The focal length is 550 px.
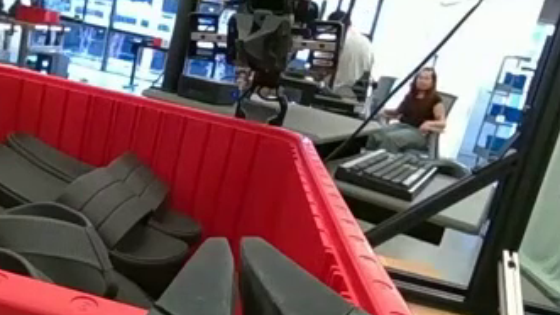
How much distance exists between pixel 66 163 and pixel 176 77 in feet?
2.52

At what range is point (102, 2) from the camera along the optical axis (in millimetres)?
5967

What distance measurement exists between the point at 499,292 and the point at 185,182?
1.451 feet

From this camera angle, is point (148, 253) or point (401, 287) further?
point (401, 287)

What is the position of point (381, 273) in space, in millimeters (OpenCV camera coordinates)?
(48, 57, 282)

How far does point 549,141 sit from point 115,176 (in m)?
0.56

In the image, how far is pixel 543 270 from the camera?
13.991 ft

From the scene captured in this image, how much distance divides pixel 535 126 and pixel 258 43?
388 mm

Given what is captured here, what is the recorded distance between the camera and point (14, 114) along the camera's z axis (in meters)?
0.67

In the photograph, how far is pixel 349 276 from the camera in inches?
11.09

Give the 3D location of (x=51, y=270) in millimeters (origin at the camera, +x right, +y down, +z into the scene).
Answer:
(-162, 80, 368)

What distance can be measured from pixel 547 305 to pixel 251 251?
35.94 inches

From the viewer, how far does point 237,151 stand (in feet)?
2.23

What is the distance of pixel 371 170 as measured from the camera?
4.011 ft

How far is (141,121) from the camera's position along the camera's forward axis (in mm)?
674

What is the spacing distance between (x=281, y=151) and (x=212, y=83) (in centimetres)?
67.6

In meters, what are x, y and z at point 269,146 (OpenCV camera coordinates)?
(-0.015, -0.013, 0.668)

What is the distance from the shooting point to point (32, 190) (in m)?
0.51

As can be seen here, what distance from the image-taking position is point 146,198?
59.3 centimetres
